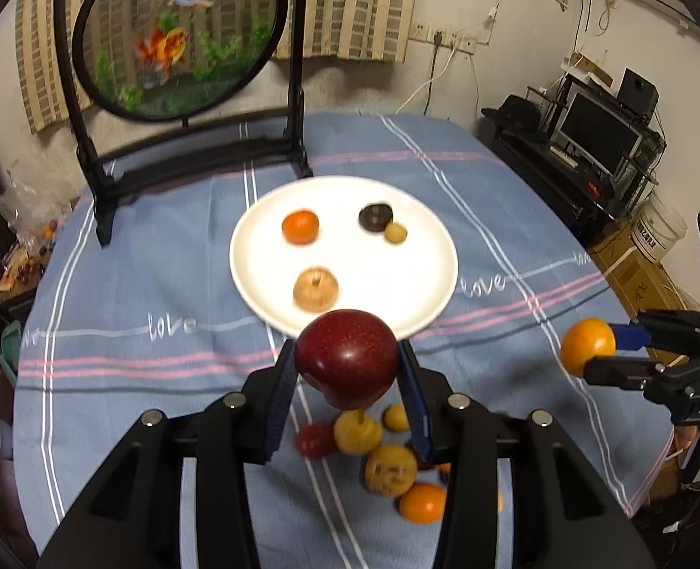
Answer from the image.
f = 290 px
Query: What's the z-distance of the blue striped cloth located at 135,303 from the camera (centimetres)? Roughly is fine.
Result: Roughly 26 cm from the viewpoint.
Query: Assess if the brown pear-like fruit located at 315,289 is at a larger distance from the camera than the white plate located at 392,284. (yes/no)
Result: No.
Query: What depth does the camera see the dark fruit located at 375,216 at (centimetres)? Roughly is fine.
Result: That's 35 cm.
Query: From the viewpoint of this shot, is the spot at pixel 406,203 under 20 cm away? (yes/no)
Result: No.
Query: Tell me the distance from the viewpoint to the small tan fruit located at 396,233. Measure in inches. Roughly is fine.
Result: Looks like 13 in.
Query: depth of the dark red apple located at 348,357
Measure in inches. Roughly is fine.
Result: 4 in or so.
